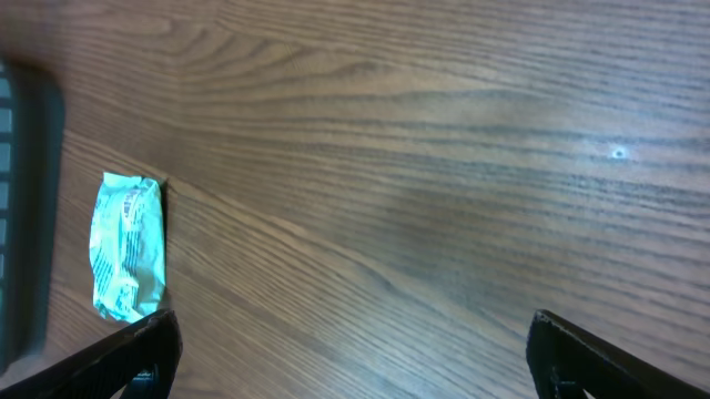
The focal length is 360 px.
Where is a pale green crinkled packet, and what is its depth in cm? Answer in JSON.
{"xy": [127, 244], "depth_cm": 29.2}
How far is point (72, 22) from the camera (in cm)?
34.4
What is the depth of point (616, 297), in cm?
17.8
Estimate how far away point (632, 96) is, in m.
0.169
